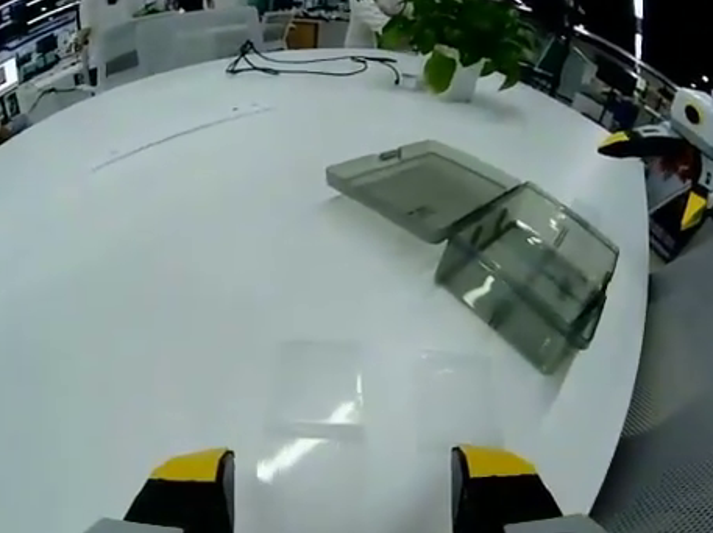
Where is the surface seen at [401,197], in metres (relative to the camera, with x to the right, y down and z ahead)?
(0.037, -0.056, 0.261)

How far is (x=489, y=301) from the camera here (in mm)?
202

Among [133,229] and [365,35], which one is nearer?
[133,229]

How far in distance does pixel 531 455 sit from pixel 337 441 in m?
0.114

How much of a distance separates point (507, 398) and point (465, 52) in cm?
66.4

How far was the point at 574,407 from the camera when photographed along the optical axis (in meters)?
0.172

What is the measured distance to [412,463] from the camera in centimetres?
14.1

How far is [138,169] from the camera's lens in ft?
1.007

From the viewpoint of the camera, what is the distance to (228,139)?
36.7 cm

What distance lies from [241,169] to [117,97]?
61.3 centimetres

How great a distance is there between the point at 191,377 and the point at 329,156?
0.275 meters

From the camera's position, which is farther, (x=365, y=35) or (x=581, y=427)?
(x=365, y=35)

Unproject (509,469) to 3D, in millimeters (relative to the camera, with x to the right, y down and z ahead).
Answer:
(48, 60, 79)

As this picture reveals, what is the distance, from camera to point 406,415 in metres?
0.160

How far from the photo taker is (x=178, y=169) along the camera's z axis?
30.9 centimetres

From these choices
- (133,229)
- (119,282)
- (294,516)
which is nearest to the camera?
(294,516)

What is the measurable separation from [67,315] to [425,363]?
0.248 meters

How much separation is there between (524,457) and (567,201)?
37.7cm

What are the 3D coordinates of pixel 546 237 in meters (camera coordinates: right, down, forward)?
(0.193, -0.034, 0.294)

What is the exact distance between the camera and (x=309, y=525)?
11.3 cm

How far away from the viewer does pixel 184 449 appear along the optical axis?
0.128 metres

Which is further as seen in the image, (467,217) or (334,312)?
(467,217)

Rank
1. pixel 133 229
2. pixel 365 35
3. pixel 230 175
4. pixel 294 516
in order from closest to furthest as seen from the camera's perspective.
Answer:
pixel 294 516, pixel 133 229, pixel 230 175, pixel 365 35
